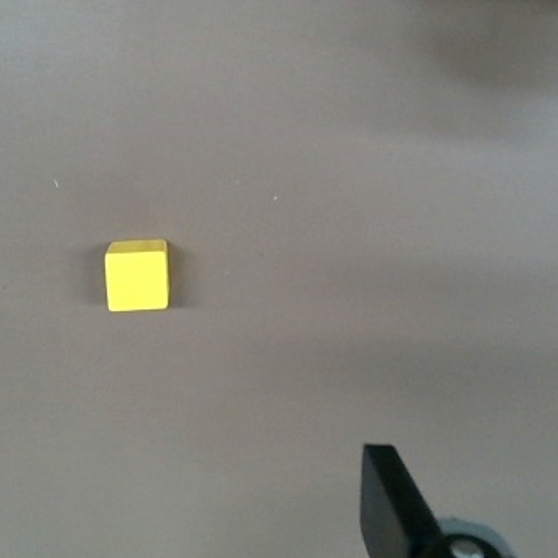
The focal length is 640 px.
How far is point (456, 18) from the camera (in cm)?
53.7
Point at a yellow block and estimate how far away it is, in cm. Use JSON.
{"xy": [137, 262], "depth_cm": 51.8}
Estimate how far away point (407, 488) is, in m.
0.12
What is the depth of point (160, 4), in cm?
52.8
